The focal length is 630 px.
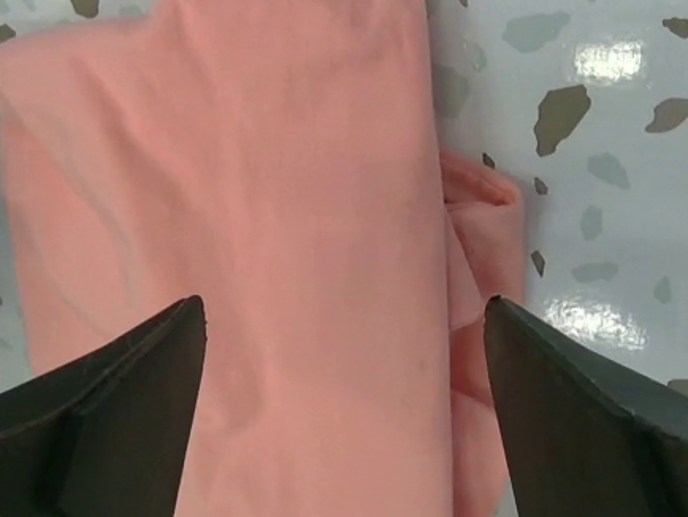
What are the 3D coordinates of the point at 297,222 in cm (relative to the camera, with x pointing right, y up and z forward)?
(-1.7, 1.3, 22.7)

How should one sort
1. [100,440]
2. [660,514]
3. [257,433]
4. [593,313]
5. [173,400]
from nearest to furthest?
1. [660,514]
2. [100,440]
3. [173,400]
4. [593,313]
5. [257,433]

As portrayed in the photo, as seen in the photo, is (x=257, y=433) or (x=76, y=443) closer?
(x=76, y=443)

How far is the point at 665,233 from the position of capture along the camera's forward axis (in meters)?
0.20

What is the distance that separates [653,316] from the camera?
0.20 meters

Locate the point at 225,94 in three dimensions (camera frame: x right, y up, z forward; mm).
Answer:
(-41, 57, 215)

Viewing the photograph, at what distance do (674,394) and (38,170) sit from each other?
27.0 cm

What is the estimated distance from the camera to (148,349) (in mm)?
109

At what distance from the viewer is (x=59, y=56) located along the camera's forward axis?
230 mm

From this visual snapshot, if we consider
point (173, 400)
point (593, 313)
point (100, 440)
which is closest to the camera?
point (100, 440)

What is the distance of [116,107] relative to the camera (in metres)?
0.23

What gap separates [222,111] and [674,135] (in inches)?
5.81

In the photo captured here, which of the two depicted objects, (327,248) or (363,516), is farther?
(363,516)

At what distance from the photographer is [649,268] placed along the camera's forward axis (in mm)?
200

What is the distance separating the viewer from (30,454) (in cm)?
6.9

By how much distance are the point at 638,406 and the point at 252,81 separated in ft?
0.54

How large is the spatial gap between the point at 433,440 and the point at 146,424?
0.14 metres

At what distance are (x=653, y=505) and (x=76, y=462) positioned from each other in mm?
69

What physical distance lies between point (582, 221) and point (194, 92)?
0.14 meters

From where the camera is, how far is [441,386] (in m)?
0.21

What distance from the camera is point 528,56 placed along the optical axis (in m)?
0.20

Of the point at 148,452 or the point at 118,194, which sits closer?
the point at 148,452

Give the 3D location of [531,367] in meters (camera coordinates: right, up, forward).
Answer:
(0.034, -0.019, 0.112)
